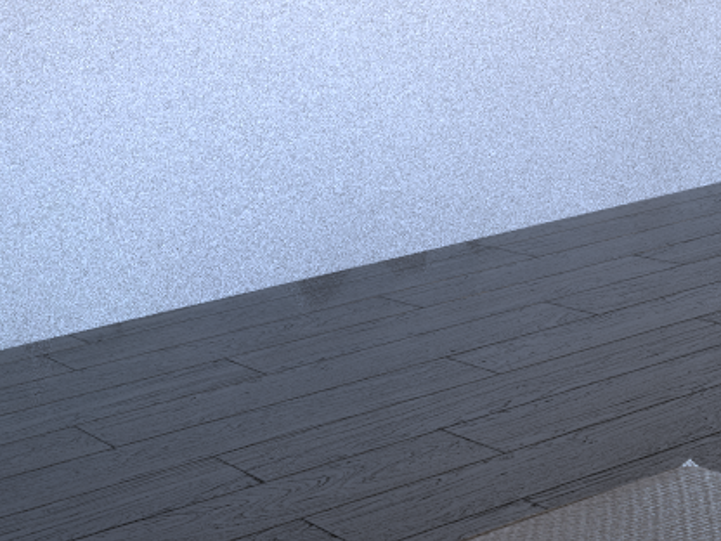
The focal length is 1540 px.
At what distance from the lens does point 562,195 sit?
390 centimetres

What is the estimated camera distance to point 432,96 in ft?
11.8

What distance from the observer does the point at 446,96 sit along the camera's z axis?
3633 millimetres

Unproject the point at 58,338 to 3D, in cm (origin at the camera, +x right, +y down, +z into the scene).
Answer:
(-62, 14, 311)

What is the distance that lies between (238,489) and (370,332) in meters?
0.83

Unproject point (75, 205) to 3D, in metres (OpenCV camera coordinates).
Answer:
(-0.58, -0.13, 3.11)

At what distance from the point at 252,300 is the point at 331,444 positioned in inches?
37.7

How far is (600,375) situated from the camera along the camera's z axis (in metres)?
2.66

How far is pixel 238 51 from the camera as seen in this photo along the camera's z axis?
3283mm

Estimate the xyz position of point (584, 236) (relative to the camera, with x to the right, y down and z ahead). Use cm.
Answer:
(52, -8, 369)

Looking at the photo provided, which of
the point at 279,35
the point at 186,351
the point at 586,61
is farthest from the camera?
the point at 586,61

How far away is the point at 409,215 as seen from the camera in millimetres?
3623

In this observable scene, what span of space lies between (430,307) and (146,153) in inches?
26.3

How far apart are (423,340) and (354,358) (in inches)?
6.2

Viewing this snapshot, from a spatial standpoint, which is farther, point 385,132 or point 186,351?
point 385,132

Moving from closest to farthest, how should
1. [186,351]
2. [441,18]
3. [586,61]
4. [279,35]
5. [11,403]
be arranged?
[11,403], [186,351], [279,35], [441,18], [586,61]

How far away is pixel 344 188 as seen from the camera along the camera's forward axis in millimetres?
3501

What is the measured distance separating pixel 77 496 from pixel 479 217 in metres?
1.73

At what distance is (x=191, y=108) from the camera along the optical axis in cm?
323

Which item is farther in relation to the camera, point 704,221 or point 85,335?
point 704,221

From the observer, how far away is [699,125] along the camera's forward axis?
4.14m

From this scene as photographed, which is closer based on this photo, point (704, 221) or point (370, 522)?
point (370, 522)

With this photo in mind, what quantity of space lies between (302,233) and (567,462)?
4.30 ft
